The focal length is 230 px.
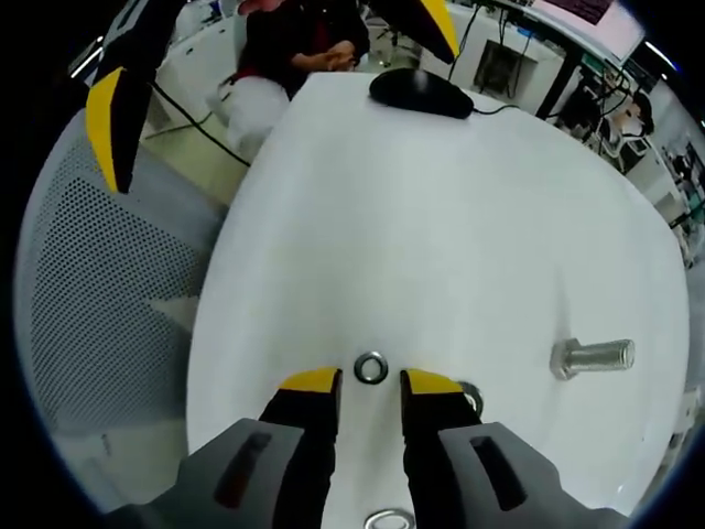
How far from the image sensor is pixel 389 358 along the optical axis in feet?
0.406

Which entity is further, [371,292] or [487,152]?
[487,152]

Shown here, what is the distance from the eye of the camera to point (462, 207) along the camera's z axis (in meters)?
0.155

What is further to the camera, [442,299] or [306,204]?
[306,204]

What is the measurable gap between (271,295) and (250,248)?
0.038m

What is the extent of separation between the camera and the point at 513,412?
0.354 feet

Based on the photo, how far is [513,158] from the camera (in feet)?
0.574

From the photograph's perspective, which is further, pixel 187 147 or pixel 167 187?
pixel 187 147

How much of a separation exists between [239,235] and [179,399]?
0.137 m

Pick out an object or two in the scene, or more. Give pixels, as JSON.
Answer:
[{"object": "small steel ring washer", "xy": [370, 366]}, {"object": "upright steel bolt", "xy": [593, 357]}]

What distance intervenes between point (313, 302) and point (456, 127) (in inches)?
8.14

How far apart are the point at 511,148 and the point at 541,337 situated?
0.184m

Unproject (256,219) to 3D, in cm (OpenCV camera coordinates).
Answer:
(-7.5, -3.5, 15.3)

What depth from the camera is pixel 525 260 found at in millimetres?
142

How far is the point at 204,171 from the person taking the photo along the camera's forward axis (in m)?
0.896

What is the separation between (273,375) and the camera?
121 mm

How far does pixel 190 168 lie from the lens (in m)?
0.924

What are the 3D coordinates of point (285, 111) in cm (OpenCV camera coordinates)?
(-7.8, -16.5, 19.6)
